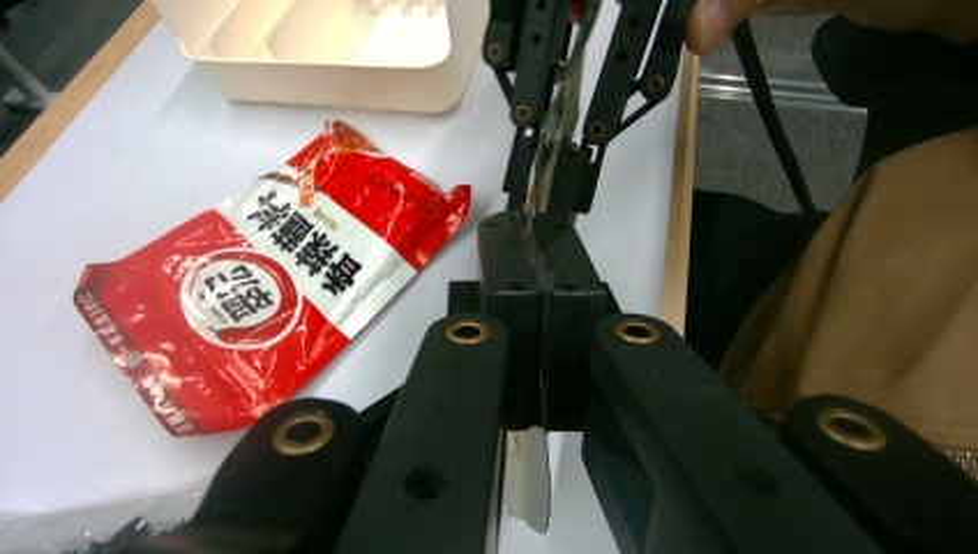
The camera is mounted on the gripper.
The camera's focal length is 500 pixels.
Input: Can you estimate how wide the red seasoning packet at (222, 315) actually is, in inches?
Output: 8.1 inches
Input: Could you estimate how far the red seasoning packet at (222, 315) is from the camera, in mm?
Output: 307 millimetres
